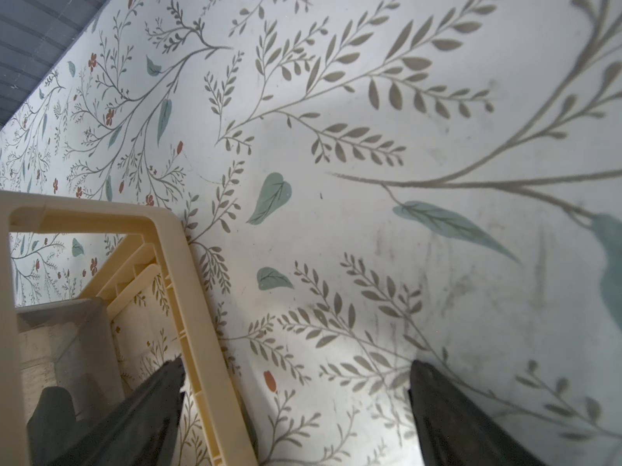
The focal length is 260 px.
Prompt: the camera and point <449, 84> less than 4 centimetres apart?
[A] No
[B] Yes
Response: A

Prompt: Point <321, 261>: more than 9.3 centimetres from the lens or not?
[A] No
[B] Yes
Response: B

Prompt: What's the range from the camera to point <226, 121>?
[A] 15.4 centimetres
[B] 28.9 centimetres
Response: A

Prompt: How much farther away does point <234, 173> sit than point <536, 284>?
[A] 6.6 centimetres
[B] 4.6 centimetres
Response: A

Prompt: Which of these is closer to the viewer: point <203, 23> or point <584, 225>?
[A] point <203, 23>
[B] point <584, 225>
Response: B

